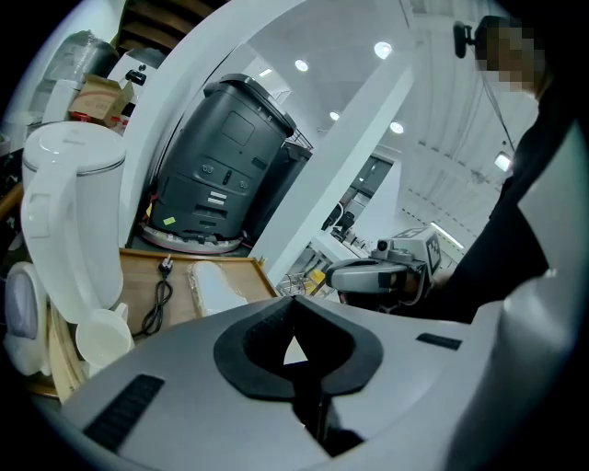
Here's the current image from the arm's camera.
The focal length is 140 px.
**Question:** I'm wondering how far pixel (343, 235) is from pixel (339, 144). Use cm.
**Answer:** approx. 375 cm

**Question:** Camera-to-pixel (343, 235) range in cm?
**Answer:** approx. 417 cm

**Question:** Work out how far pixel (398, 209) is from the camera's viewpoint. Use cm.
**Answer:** approx. 453 cm

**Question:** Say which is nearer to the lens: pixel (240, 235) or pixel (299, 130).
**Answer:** pixel (240, 235)

